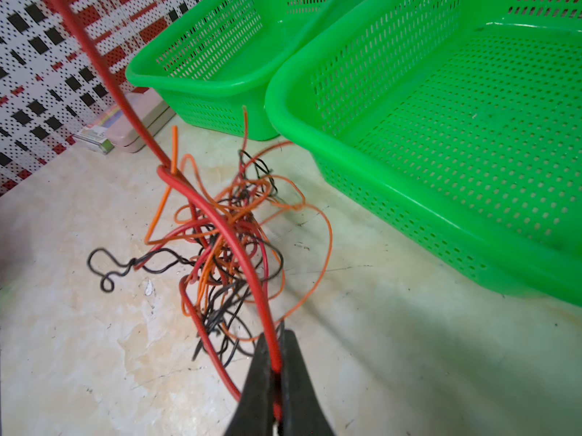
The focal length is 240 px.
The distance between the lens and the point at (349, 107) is 273 millimetres.
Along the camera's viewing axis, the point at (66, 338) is 232 millimetres out.
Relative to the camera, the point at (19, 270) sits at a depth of 301 millimetres.
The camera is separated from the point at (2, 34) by 372 millimetres.
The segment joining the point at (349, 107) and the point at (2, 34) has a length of 584 millimetres.
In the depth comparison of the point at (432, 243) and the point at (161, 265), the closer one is the point at (432, 243).
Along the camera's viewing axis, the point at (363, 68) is 264 millimetres out.
